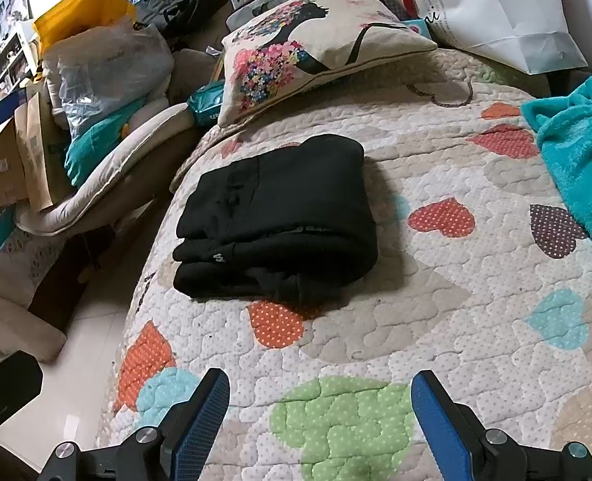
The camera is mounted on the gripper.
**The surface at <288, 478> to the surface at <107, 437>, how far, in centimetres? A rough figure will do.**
That's roughly 19 centimetres.

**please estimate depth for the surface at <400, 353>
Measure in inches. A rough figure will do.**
The camera is 7 inches from the surface at <400, 353>.

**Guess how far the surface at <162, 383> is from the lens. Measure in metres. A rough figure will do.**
0.22 metres.

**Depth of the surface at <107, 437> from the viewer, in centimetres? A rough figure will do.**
Maybe 20 centimetres.

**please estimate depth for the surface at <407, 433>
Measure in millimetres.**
That's 144 millimetres.

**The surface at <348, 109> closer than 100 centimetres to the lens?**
Yes

